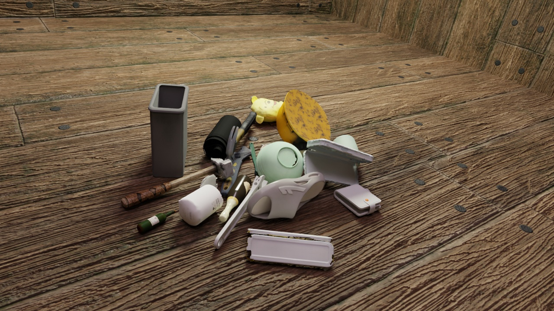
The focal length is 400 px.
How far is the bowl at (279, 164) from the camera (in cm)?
117.8
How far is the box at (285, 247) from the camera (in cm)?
95.4
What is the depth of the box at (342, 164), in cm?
119.5
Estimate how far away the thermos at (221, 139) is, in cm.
131.1
